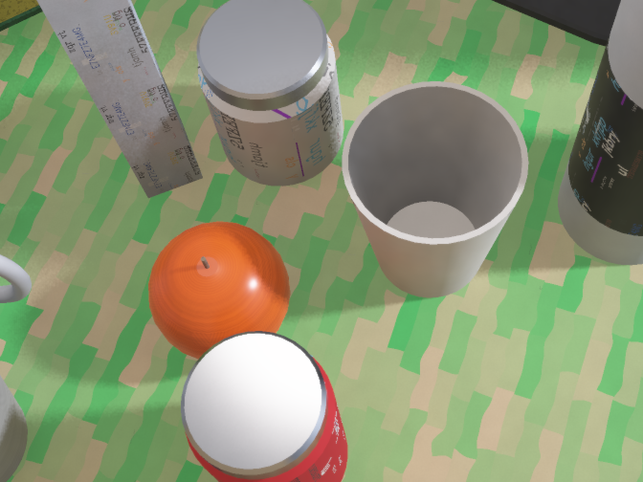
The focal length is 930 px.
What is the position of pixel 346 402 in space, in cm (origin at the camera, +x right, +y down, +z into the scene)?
(1.4, 8.8, 50.6)

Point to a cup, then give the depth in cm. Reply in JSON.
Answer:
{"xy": [433, 182], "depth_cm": 53.0}

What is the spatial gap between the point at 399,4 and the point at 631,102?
0.249 metres

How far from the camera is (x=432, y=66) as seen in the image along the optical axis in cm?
59.1

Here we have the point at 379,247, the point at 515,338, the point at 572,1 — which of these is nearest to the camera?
the point at 379,247

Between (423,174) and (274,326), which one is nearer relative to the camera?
(274,326)

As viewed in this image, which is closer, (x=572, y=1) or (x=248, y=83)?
(x=248, y=83)

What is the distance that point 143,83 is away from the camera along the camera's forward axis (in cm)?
47.1

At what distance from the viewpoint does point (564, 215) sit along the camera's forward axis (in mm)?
531

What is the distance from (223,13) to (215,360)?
0.200m

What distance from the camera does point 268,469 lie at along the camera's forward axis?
378 mm

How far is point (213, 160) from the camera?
0.576 m

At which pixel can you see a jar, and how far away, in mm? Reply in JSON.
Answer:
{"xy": [272, 89], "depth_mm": 476}

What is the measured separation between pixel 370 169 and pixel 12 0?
28.5 cm

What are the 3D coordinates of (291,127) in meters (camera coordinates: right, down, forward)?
(-0.016, -0.061, 0.500)

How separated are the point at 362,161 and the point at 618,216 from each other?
136 millimetres

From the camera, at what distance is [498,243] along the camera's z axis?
21.14 inches

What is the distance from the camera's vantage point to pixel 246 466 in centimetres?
37.8

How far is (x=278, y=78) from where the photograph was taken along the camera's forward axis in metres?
0.478
